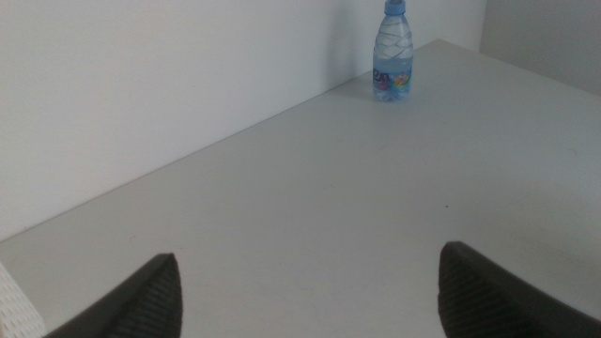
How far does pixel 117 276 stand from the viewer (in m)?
0.53

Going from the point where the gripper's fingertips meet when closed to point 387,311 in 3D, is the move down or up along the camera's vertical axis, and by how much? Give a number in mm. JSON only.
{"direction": "down", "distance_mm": 118}

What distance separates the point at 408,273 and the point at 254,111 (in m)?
0.39

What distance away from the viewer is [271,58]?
2.282ft

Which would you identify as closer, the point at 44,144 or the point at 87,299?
the point at 87,299

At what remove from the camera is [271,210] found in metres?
0.58

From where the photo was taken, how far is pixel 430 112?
0.72 metres

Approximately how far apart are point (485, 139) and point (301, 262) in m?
0.34

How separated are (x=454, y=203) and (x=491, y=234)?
0.203 feet

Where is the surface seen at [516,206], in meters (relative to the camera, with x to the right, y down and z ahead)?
(0.270, 0.047, 0.533)

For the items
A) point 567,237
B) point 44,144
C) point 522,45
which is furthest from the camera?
point 522,45

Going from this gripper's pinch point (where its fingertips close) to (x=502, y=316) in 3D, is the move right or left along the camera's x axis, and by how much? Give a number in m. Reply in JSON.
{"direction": "right", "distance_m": 0.037}

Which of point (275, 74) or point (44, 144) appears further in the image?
point (275, 74)

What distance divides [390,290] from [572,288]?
18.4cm

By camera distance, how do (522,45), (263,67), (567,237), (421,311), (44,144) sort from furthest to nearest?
(522,45) → (263,67) → (44,144) → (567,237) → (421,311)

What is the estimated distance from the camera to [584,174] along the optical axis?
560 millimetres

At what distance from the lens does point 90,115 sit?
57.6cm

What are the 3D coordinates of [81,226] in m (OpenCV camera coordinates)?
(-0.311, 0.082, 0.607)

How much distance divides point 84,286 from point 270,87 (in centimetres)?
40.7

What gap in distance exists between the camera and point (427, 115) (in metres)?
0.71

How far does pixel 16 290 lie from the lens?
0.45 metres

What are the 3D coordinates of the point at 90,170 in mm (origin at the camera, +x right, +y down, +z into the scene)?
(-302, 2, 615)

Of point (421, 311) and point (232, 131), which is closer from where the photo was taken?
point (421, 311)

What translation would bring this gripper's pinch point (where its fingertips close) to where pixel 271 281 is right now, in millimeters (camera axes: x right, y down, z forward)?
(-37, 99, 374)

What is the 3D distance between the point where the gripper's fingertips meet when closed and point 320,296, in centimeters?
36.8

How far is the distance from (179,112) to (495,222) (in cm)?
46.5

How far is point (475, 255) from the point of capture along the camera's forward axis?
0.10 meters
